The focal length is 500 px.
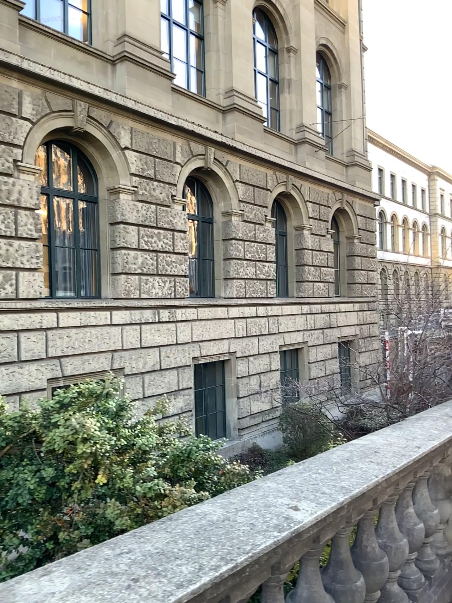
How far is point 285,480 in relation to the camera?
1821 mm

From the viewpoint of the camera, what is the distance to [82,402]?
95.3 inches

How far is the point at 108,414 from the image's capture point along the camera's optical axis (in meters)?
2.55

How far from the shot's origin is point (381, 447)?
2.27 m

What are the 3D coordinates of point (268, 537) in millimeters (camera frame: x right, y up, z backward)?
(118, -659, -1359)

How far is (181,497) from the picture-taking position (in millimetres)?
2145

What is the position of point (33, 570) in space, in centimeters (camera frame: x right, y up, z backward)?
(-46, -66, -120)

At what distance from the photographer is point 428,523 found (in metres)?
2.92

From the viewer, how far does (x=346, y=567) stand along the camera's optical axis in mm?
2062

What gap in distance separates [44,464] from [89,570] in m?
1.39

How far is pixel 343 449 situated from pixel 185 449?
786 millimetres

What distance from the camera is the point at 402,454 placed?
2.18m

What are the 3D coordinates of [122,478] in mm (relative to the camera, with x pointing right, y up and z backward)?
(-471, -842, -2293)

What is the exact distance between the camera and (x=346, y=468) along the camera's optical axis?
196cm
